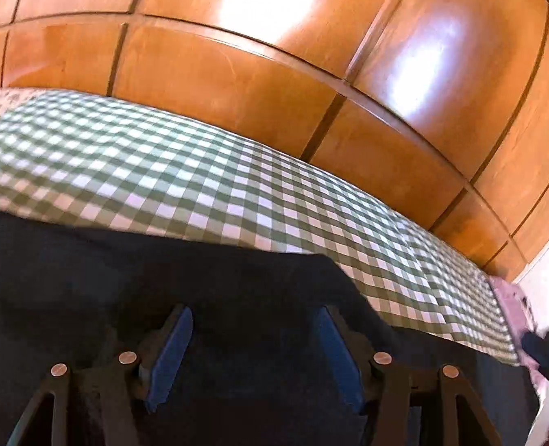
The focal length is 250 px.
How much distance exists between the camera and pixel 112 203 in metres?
0.170

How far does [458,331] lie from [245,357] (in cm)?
30.4

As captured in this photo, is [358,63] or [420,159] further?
[420,159]

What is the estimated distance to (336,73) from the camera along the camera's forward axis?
13.79 inches

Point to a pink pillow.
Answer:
(511, 307)

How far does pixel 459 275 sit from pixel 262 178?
444 mm

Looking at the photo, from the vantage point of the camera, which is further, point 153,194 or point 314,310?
point 153,194

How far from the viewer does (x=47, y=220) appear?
0.127 m

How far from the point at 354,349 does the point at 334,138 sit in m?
0.404

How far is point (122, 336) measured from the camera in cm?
9.9

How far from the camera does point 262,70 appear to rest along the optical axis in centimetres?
34.9

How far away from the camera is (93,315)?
9.8cm

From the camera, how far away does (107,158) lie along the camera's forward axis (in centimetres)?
20.5

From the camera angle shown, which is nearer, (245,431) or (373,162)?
(245,431)

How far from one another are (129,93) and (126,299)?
0.407 m

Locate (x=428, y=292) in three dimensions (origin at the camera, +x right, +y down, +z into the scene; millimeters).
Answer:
(205, 88, 275)

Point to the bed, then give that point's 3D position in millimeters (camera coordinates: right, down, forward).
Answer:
(188, 185), at (-82, -37, 227)

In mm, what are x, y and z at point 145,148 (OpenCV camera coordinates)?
(-143, -86, 245)

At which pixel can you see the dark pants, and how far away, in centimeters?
[106, 278], 11.7 centimeters

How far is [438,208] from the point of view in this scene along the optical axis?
1.682ft
